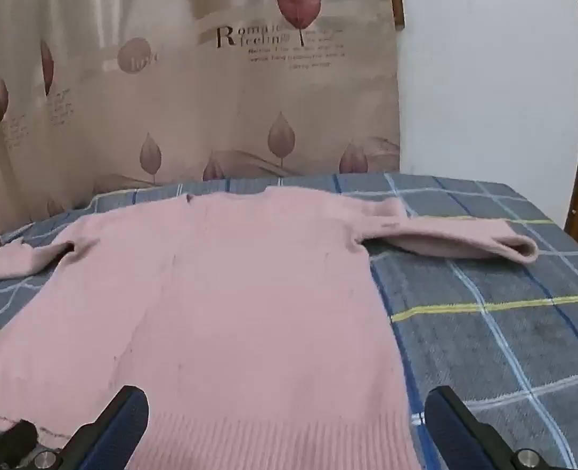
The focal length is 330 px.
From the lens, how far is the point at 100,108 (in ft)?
1.937

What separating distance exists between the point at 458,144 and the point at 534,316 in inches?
17.93

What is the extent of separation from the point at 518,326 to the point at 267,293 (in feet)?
0.831

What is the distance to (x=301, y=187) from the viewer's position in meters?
0.575

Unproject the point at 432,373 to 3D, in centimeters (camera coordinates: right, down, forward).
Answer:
(11.1, 10.1, 21.7)

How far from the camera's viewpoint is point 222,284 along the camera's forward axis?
34.5cm

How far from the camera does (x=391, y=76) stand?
56.1 cm

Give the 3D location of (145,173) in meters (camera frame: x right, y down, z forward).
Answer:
(-0.314, -0.145, 0.677)

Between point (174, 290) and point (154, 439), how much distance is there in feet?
0.603

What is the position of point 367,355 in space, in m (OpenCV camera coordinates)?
(0.062, 0.093, 0.241)

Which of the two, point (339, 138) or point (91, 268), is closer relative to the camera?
point (91, 268)

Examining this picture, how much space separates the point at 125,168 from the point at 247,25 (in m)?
0.401

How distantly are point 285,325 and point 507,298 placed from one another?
0.237 metres

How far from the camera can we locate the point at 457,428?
73mm

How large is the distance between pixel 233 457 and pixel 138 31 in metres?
0.720

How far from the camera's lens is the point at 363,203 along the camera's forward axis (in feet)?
1.660

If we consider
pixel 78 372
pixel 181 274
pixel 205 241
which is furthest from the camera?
pixel 205 241

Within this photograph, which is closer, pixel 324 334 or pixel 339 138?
pixel 324 334

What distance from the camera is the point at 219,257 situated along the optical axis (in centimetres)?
39.4

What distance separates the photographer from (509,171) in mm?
621

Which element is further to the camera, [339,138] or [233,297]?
[339,138]

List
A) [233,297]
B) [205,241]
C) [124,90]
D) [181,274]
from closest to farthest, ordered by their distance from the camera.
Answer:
[233,297] < [181,274] < [205,241] < [124,90]

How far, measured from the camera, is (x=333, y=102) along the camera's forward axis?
587mm
